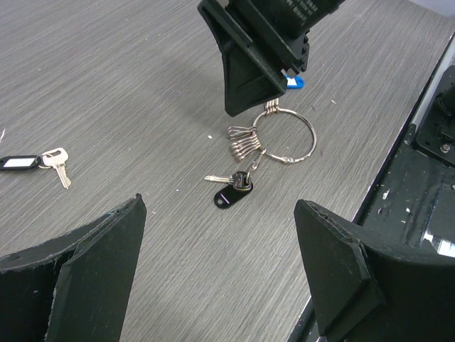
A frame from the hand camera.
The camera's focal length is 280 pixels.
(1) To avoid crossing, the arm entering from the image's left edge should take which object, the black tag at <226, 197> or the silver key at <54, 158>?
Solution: the silver key
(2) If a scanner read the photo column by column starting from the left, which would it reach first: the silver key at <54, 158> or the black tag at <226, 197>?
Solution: the silver key
